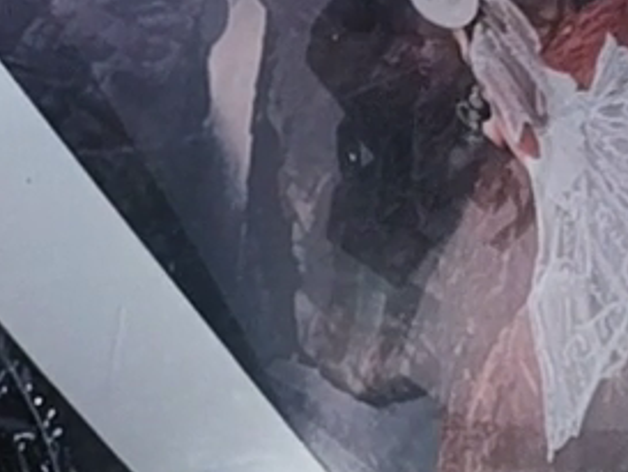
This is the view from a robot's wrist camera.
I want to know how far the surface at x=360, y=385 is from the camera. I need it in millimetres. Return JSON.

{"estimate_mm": 142}

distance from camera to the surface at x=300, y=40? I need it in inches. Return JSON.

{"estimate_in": 6}

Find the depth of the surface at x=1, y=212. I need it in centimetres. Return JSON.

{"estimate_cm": 11}

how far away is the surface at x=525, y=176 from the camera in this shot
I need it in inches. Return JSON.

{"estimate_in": 7}

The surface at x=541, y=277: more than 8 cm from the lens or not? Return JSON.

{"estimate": true}

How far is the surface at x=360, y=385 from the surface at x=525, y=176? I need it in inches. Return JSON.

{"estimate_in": 3}

